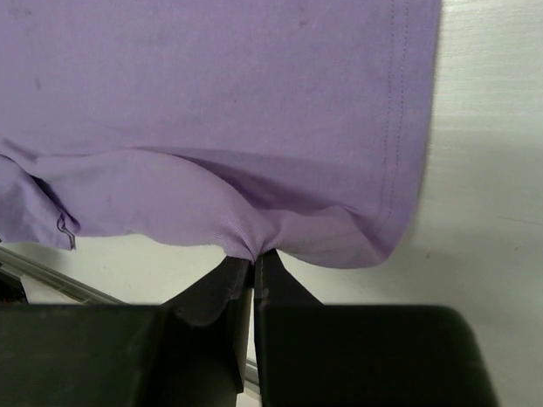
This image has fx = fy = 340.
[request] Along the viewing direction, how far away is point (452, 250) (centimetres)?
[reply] ~17.9 centimeters
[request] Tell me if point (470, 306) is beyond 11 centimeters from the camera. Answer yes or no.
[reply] yes
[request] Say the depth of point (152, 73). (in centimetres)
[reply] ~24.2 centimeters
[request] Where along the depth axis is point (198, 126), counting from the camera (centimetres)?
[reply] ~23.5 centimeters
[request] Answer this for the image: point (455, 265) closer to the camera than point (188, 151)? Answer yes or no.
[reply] yes
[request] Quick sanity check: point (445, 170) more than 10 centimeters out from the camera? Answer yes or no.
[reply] yes
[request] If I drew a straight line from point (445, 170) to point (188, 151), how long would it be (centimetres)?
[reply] ~16.9 centimeters
